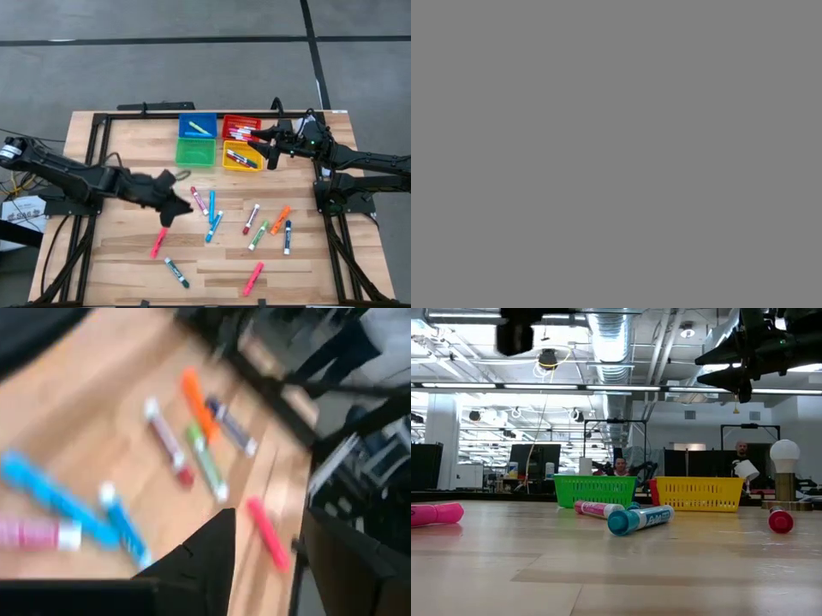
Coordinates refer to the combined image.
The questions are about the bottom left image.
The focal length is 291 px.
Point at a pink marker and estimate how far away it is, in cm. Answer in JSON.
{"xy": [267, 534], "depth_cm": 44.4}
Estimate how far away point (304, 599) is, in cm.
45.6
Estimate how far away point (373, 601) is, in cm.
6.1
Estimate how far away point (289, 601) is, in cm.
43.7
